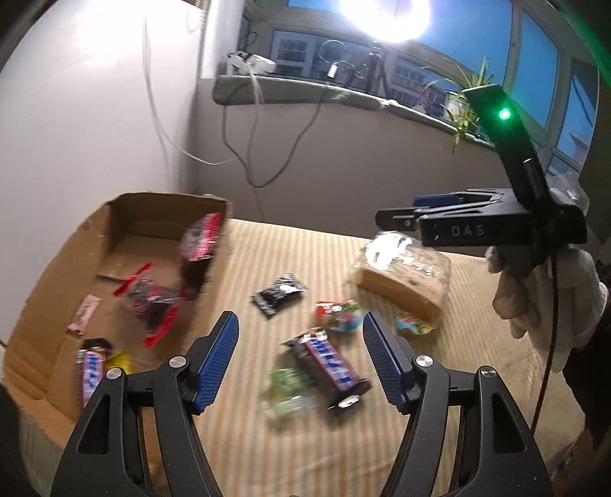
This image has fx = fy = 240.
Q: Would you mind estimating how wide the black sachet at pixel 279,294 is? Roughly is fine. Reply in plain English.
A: It's about 3 cm across.
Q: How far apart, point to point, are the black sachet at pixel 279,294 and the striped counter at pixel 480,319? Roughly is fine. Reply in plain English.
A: The distance is about 27 cm.
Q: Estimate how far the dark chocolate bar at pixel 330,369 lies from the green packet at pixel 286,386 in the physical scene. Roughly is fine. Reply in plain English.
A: About 4 cm, straight-line.
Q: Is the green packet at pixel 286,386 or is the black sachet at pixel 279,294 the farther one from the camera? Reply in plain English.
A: Looks like the black sachet.
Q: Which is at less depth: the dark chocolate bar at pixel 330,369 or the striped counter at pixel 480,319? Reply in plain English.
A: It's the dark chocolate bar.
